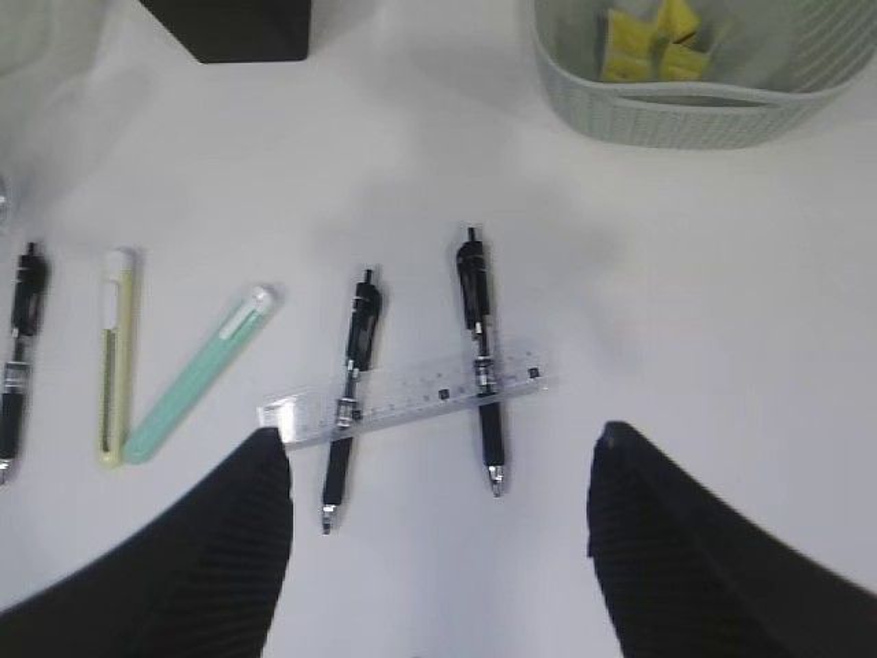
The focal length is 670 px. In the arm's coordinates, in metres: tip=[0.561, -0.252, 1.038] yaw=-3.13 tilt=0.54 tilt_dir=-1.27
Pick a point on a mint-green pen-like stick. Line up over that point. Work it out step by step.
Mint-green pen-like stick: pixel (239, 328)
Going straight down, the gripper lands at: (502, 391)
Offset right in the picture ≈ -0.152 m
Offset up in the picture ≈ 0.036 m
Picture right, in the arm's axes = (cos(yaw), sin(yaw)) = (cos(-3.13), sin(-3.13)) = (-1.000, -0.012)
Picture up, in the arm's axes = (-sin(yaw), cos(yaw)) = (0.012, -1.000)
Move = offset right * picture right + offset up * picture up = -0.152 * (-1.000, -0.012) + 0.036 * (0.012, -1.000) = (0.152, -0.034) m
Goal = tip + move = (0.561, -0.252) + (0.152, -0.034) = (0.713, -0.286) m
Length of the move = sqrt(0.152^2 + (-0.034)^2) = 0.156 m
Already lined up (within 0.02 m)? 0.156 >= 0.02, so no
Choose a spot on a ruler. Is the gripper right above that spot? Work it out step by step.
Ruler: pixel (440, 387)
Going straight down, the gripper lands at: (502, 391)
Offset right in the picture ≈ -0.034 m
Offset up in the picture ≈ 0.002 m
Picture right, in the arm's axes = (cos(yaw), sin(yaw)) = (cos(-3.13), sin(-3.13)) = (-1.000, -0.012)
Picture up, in the arm's axes = (-sin(yaw), cos(yaw)) = (0.012, -1.000)
Move = offset right * picture right + offset up * picture up = -0.034 * (-1.000, -0.012) + 0.002 * (0.012, -1.000) = (0.034, -0.002) m
Goal = tip + move = (0.561, -0.252) + (0.034, -0.002) = (0.595, -0.254) m
Length of the move = sqrt(0.034^2 + (-0.002)^2) = 0.034 m
Lined up (within 0.02 m)? 0.034 >= 0.02, so no
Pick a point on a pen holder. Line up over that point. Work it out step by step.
Pen holder: pixel (221, 30)
Going straight down, the gripper lands at: (502, 391)
Offset right in the picture ≈ -0.161 m
Offset up in the picture ≈ 0.209 m
Picture right, in the arm's axes = (cos(yaw), sin(yaw)) = (cos(-3.13), sin(-3.13)) = (-1.000, -0.012)
Picture up, in the arm's axes = (-sin(yaw), cos(yaw)) = (0.012, -1.000)
Move = offset right * picture right + offset up * picture up = -0.161 * (-1.000, -0.012) + 0.209 * (0.012, -1.000) = (0.164, -0.207) m
Goal = tip + move = (0.561, -0.252) + (0.164, -0.207) = (0.725, -0.459) m
Length of the move = sqrt(0.164^2 + (-0.207)^2) = 0.264 m
Already lined up (within 0.02 m)? 0.264 >= 0.02, so no
